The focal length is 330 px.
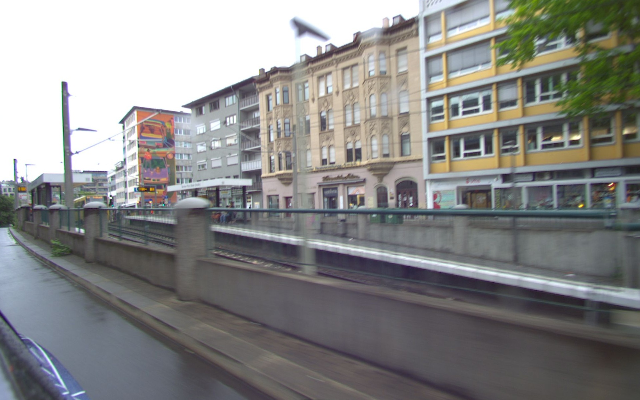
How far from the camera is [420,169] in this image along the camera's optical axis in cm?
2878

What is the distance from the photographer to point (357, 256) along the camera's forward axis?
13164mm

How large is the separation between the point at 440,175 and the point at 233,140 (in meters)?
28.9

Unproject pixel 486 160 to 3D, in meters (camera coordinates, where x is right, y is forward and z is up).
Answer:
(13.13, 25.48, 2.84)

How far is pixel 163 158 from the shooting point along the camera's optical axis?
74.3 meters

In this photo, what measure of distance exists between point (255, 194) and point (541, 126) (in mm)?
30716

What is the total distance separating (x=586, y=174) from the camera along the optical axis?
72.2ft

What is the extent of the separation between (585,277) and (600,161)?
15.4m

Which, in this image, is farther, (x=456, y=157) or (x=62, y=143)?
(x=456, y=157)

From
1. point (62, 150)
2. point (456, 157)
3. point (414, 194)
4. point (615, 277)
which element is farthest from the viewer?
point (414, 194)

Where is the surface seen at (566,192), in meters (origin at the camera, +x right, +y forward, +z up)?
(17.06, 22.54, 0.41)

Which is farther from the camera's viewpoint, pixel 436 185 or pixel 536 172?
pixel 436 185

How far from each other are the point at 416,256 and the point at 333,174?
23.0 meters

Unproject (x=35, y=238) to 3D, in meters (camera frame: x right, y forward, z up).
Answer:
(-12.17, 14.47, -1.68)

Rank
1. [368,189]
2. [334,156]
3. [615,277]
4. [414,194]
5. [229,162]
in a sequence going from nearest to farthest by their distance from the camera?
[615,277], [414,194], [368,189], [334,156], [229,162]

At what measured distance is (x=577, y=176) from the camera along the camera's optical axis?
890 inches

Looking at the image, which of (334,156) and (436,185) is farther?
(334,156)

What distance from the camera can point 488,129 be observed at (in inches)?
996

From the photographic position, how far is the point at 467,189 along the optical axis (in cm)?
2741

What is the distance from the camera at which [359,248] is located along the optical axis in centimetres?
1358

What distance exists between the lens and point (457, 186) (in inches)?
1059

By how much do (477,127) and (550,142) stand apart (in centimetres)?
478

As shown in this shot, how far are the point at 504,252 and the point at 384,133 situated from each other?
20.1 metres
